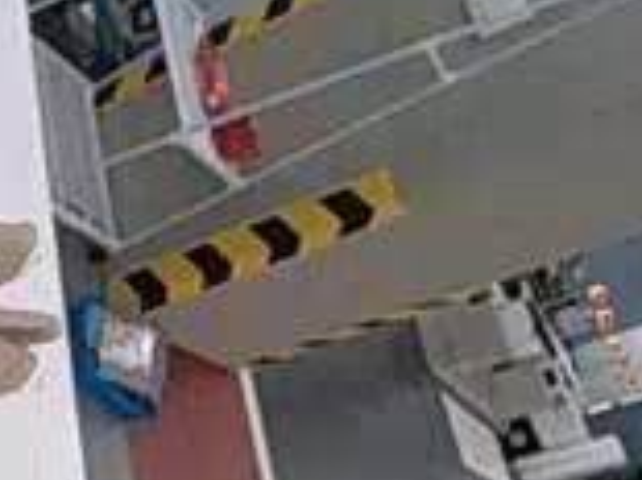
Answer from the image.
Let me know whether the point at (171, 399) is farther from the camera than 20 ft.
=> No
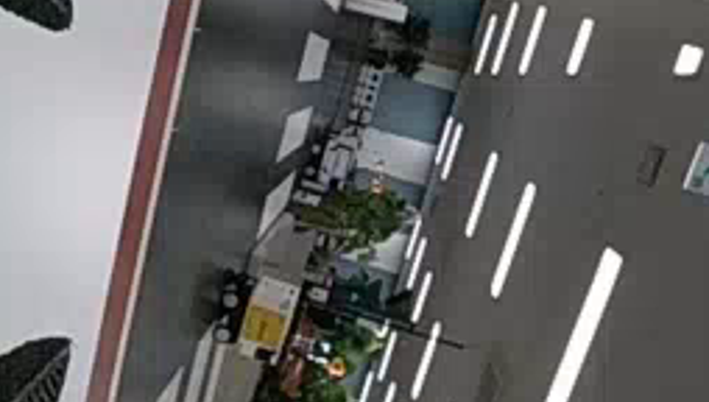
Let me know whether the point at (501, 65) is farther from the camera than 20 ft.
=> Yes
